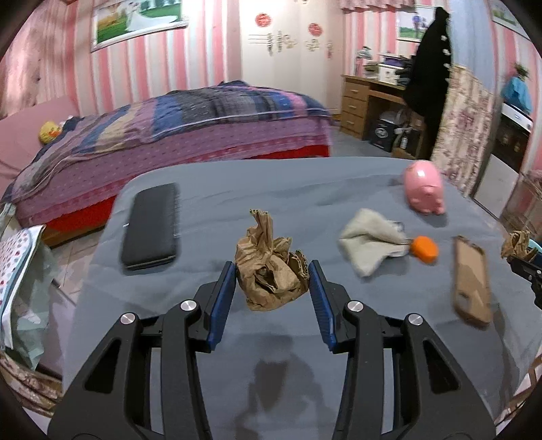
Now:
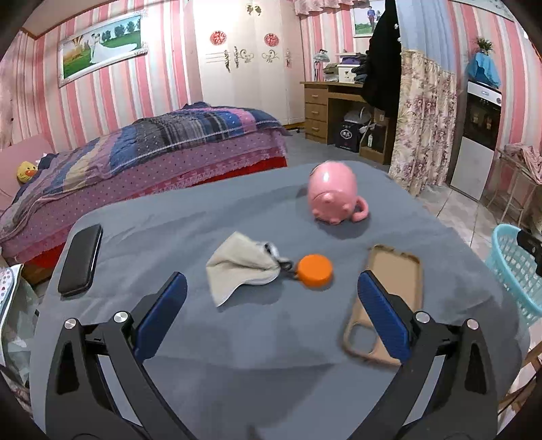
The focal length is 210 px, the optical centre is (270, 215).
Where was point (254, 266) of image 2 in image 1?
[388, 241]
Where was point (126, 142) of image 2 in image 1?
[170, 109]
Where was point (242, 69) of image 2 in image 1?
[284, 54]
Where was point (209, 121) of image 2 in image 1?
[261, 99]
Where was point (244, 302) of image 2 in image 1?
[384, 273]
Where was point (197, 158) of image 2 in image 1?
[245, 135]
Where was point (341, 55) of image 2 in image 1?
[384, 55]
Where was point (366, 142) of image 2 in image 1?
[399, 143]
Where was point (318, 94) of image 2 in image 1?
[358, 89]
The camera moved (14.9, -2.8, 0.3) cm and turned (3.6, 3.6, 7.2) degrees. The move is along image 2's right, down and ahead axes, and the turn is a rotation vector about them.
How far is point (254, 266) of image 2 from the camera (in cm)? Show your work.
Match in image 1: (388, 241)
Lens distortion: too large to triangulate
Depth ≈ 22.3 cm
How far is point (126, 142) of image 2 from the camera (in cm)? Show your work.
Match in image 1: (170, 109)
Lens distortion: too large to triangulate
Depth ≈ 90.7 cm
